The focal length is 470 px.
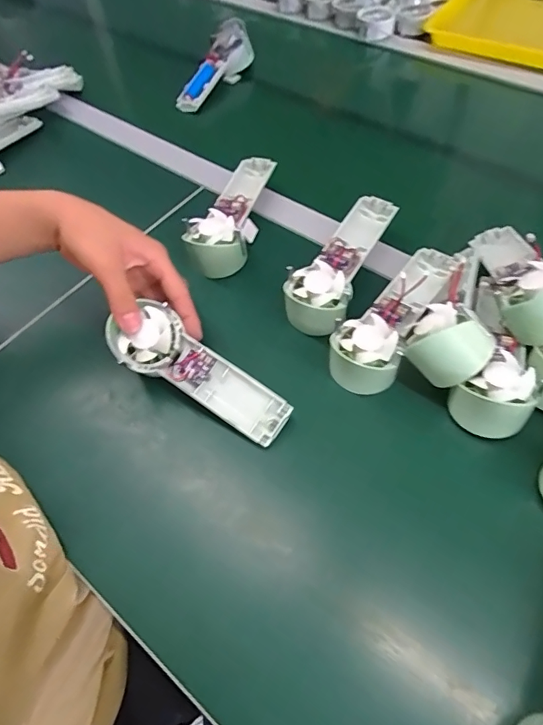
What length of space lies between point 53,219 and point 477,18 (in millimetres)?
1004

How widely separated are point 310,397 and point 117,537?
395 mm

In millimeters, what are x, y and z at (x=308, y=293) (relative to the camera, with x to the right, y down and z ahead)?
(35, -64, 436)

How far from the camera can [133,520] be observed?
78.5 cm

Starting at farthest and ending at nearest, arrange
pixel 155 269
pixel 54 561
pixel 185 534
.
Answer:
1. pixel 185 534
2. pixel 155 269
3. pixel 54 561

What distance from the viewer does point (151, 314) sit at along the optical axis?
41.2 cm

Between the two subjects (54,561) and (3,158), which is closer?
(54,561)

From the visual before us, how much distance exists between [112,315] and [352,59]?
0.740 m

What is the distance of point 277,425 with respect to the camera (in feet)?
1.320

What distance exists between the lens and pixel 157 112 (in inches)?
51.78

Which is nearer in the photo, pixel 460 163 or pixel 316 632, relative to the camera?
pixel 460 163

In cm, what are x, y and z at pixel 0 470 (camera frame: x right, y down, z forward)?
(-22.0, 8.7, 37.8)

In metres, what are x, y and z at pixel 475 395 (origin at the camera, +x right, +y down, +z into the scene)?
(0.158, 0.025, 0.361)

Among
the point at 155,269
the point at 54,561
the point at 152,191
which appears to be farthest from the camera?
the point at 152,191

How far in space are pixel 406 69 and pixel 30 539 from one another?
0.885 m

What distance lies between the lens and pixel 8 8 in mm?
1284

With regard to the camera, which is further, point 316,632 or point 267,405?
point 316,632

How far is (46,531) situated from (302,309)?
27.8 centimetres

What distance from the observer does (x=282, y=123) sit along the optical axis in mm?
762

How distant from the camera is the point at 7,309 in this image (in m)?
0.567

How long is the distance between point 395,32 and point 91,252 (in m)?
0.728

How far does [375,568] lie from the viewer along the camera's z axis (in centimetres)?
70.9

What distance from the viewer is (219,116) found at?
0.819 metres
